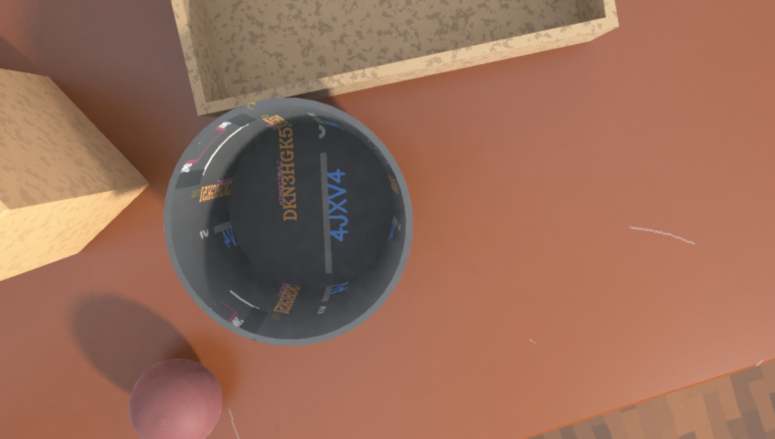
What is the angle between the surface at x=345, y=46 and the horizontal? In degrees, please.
approximately 0°
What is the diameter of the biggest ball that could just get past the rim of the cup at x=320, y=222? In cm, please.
approximately 9cm
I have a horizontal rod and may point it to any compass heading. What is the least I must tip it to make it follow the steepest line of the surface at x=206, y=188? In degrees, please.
approximately 85°
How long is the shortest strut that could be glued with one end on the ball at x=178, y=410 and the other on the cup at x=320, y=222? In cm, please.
approximately 4cm
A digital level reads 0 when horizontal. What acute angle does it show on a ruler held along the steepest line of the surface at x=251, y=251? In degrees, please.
approximately 1°
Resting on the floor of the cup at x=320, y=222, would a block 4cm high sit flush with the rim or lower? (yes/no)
yes
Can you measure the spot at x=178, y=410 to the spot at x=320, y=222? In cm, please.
approximately 10cm
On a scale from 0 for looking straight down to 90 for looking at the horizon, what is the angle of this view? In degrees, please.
approximately 7°
